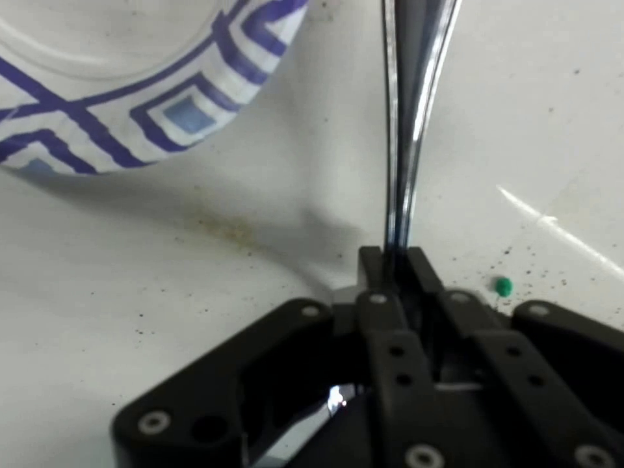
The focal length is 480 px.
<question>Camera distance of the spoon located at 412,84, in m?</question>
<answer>0.137 m</answer>
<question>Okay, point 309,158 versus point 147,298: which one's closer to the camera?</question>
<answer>Point 309,158</answer>
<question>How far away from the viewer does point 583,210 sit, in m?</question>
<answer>0.178 m</answer>
